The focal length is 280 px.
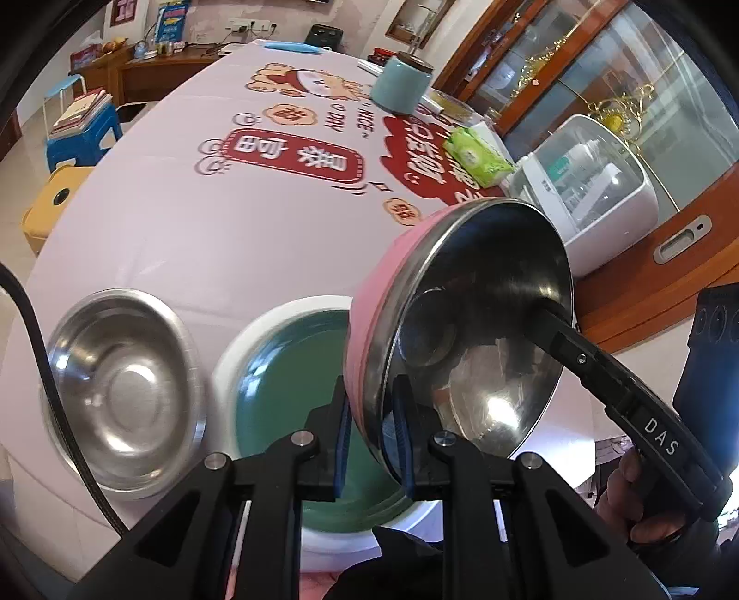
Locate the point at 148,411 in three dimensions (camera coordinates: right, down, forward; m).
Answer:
(-0.180, 0.080, 0.172)

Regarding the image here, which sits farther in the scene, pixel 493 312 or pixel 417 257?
pixel 493 312

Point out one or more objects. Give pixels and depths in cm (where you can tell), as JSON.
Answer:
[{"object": "white domed appliance", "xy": [596, 185], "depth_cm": 33.1}, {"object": "pink bowl", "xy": [462, 323], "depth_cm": 14.5}, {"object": "wide steel bowl", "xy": [125, 388]}, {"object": "green plate", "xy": [277, 393], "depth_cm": 19.9}, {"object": "green tissue pack", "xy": [476, 155], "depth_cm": 47.1}, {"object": "teal jar", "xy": [402, 86], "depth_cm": 44.8}]

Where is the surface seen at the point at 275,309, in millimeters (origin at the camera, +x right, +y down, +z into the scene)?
(-79, -4, 232)

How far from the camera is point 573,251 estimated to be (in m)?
0.408

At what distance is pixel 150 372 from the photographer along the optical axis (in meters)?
0.185

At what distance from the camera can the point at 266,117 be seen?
0.361m

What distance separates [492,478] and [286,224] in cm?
29.9

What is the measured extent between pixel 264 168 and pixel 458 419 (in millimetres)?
351

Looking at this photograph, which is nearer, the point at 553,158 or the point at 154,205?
the point at 154,205

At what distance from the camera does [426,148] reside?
0.487 m

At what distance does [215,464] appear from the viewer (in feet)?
0.202

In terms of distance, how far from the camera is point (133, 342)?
17.4 cm

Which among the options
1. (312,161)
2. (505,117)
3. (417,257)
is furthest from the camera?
(505,117)

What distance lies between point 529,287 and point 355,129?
440mm

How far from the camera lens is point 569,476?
12.23 inches

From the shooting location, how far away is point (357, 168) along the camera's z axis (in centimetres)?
37.9

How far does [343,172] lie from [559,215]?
1.237 ft
